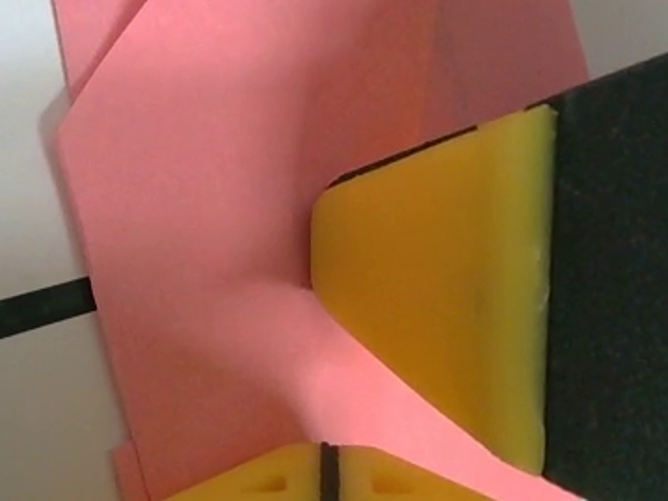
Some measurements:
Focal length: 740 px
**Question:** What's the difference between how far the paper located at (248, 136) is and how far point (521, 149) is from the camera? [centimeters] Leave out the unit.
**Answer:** 3.1

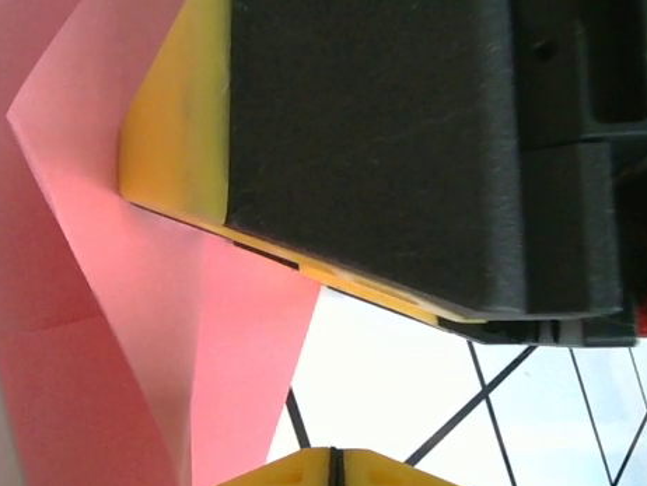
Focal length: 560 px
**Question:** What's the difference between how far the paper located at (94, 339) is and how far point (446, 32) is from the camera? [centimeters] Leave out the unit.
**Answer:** 5.3

